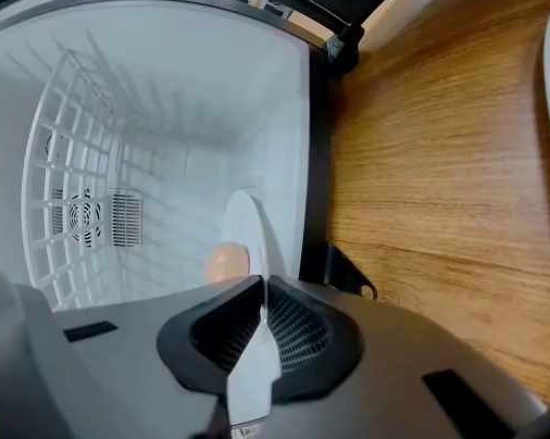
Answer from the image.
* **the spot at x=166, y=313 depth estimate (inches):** 2.3
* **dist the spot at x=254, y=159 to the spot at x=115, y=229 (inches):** 10.5
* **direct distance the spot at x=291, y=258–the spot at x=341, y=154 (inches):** 4.0
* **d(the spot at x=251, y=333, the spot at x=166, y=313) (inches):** 2.5
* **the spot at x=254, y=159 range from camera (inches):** 6.4
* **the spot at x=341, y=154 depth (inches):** 5.4
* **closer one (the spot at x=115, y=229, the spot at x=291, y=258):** spot at x=291, y=258
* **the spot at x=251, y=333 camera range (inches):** 3.9
